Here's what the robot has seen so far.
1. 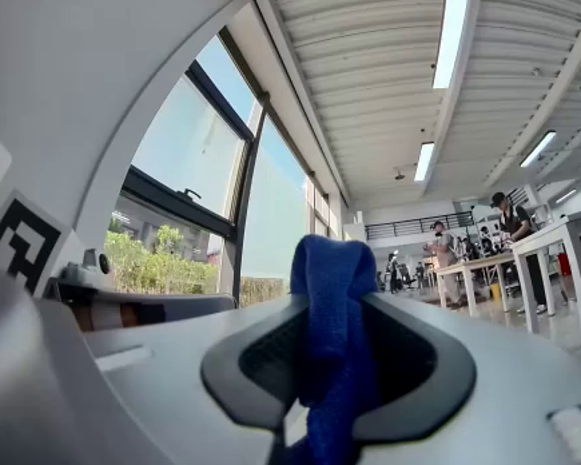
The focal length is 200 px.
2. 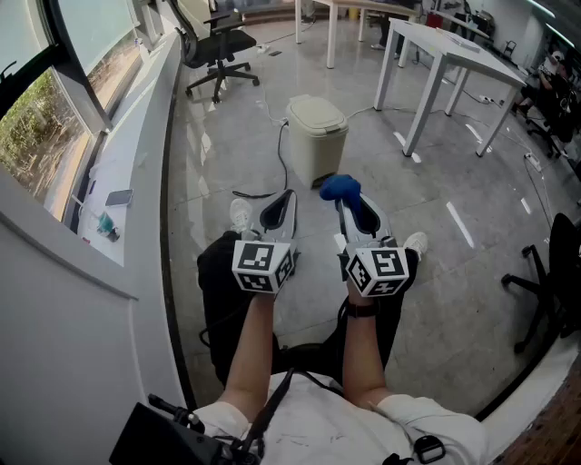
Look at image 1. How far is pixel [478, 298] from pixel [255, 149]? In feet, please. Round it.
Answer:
16
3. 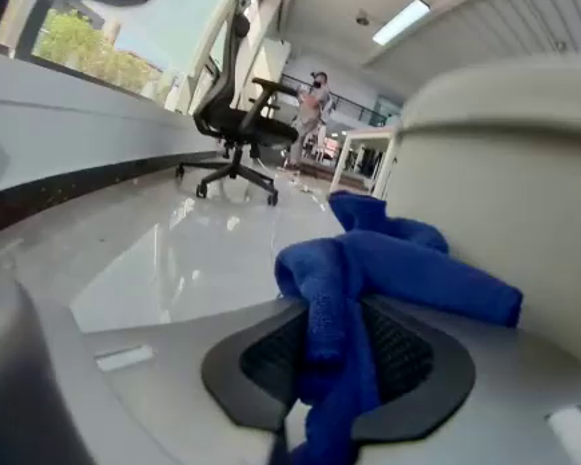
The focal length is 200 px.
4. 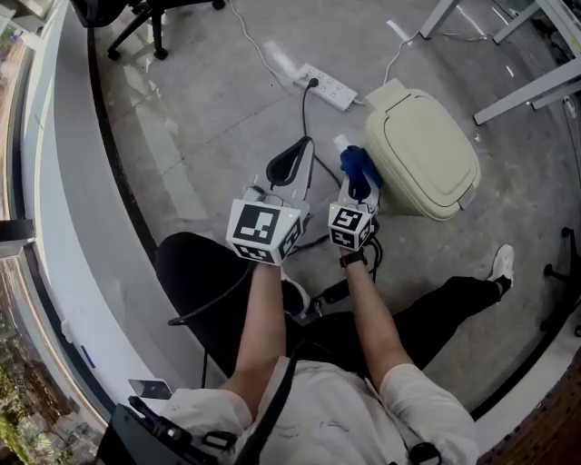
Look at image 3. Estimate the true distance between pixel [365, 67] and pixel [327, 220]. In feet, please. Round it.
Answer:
15
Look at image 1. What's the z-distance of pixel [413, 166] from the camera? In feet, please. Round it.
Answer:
11
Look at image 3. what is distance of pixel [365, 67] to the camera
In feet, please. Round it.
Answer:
11
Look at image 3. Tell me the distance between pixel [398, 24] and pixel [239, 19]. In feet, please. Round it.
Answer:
7
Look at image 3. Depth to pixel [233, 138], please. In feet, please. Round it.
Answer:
3
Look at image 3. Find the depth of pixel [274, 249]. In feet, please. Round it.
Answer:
2
